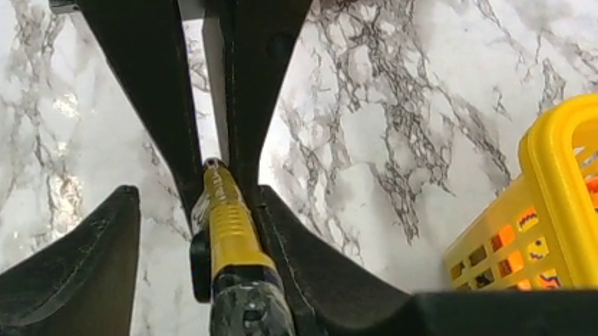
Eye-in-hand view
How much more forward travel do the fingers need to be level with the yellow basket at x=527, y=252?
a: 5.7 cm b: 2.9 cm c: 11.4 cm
a
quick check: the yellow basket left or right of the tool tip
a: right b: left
a
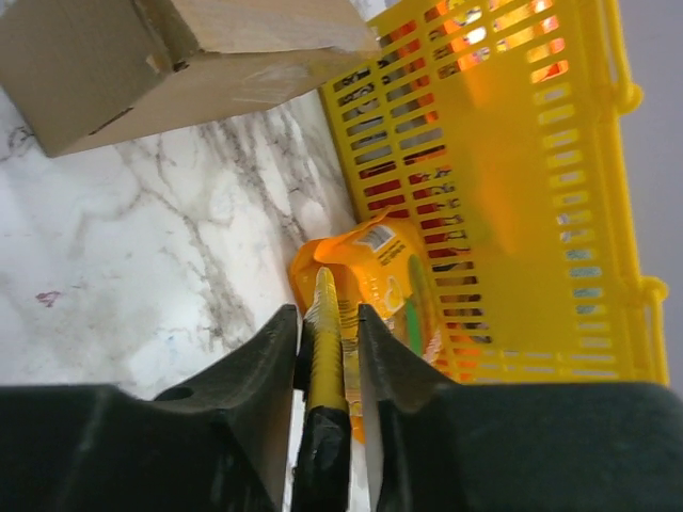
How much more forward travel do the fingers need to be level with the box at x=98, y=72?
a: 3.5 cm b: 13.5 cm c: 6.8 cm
c
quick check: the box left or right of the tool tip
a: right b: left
b
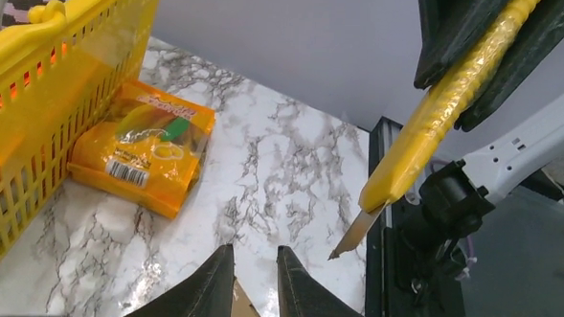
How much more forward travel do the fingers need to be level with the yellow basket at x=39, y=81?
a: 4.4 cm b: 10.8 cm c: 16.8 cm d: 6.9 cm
c
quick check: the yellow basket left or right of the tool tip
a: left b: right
a
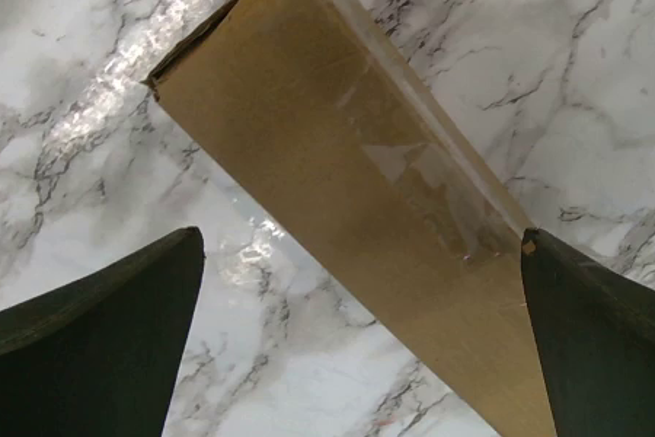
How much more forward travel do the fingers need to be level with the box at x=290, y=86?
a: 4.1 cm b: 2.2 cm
b
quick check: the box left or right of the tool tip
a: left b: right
a
